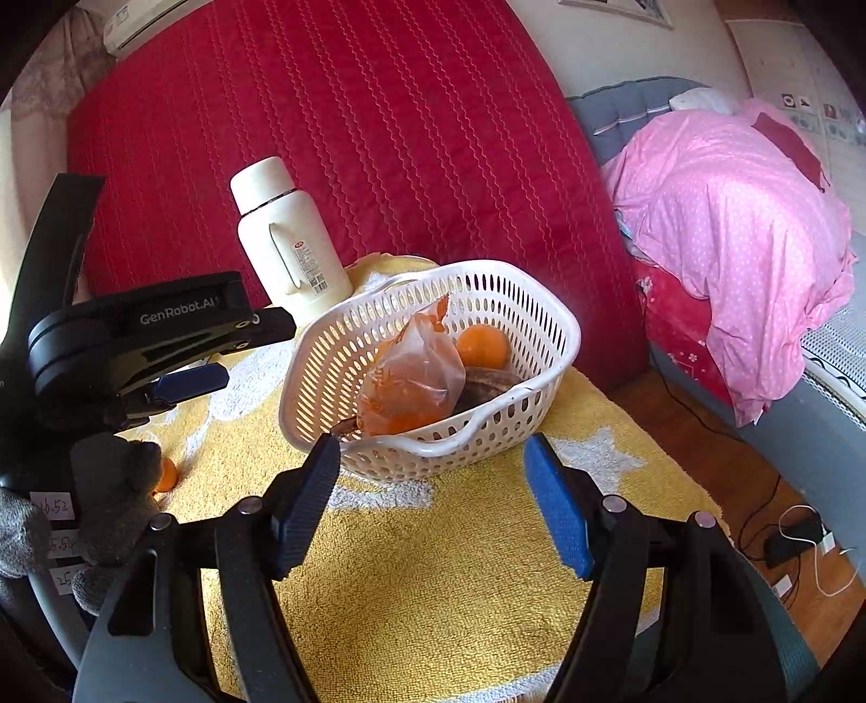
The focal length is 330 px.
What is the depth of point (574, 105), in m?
0.950
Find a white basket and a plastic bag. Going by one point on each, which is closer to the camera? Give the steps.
White basket: pixel (488, 291), depth ≈ 26.0 cm
Plastic bag: pixel (413, 384), depth ≈ 16.8 cm
Depths: 16.8 < 26.0
Closer: plastic bag
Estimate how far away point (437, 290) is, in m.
0.271
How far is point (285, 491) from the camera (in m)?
0.080
